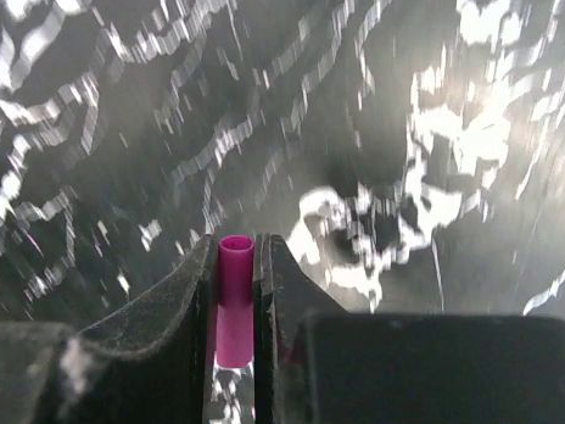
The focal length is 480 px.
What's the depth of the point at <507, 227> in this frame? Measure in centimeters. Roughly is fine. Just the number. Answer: 21
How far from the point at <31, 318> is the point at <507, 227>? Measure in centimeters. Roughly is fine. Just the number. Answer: 28
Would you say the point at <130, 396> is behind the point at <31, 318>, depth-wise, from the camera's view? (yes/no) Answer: no
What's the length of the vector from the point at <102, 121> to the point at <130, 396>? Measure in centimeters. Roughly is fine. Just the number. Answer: 25
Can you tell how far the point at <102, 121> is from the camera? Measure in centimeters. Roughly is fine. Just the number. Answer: 27
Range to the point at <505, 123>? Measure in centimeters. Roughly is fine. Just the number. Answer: 21
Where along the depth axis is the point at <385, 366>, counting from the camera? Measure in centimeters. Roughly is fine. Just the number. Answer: 3
